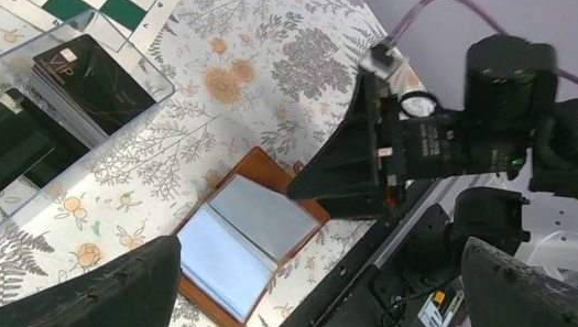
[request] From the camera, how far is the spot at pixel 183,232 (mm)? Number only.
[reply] 426
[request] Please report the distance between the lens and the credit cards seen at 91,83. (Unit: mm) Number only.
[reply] 405
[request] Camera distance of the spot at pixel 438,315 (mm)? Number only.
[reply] 577
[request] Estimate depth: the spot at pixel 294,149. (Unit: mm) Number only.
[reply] 562
